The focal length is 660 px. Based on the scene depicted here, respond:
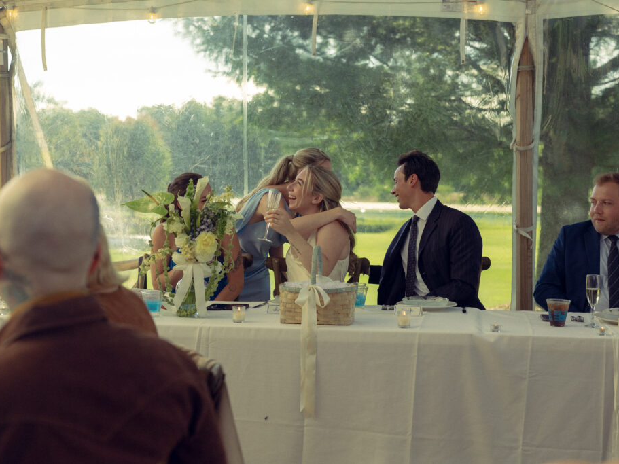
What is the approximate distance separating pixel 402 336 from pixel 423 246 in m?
1.04

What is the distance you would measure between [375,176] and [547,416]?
239 centimetres

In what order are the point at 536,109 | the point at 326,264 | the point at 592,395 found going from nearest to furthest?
1. the point at 592,395
2. the point at 326,264
3. the point at 536,109

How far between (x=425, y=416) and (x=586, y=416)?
0.54 m

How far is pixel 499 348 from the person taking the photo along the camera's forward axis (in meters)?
2.30

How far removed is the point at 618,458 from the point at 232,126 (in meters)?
3.07

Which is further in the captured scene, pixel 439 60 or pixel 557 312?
pixel 439 60

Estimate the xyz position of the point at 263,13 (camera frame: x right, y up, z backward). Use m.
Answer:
(-0.29, 1.39, -4.19)

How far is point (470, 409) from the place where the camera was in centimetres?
231

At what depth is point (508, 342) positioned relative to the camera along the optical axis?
2.30m

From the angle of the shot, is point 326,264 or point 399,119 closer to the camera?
point 326,264

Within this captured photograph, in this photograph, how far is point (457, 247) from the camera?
322 cm

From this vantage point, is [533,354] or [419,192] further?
[419,192]

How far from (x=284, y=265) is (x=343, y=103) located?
1337 millimetres

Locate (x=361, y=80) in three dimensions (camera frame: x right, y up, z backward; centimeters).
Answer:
(34, 99, -429)

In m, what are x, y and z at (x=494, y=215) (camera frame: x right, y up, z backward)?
(1.21, 0.11, -4.29)

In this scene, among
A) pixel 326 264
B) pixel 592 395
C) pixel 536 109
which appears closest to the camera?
pixel 592 395

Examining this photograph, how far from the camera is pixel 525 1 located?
3954 mm

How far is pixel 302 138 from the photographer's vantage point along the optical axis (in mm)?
4390

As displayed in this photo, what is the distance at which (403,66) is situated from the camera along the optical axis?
167 inches

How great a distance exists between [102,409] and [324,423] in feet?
5.25

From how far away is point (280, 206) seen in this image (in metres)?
3.67

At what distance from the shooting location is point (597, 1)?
12.9 feet
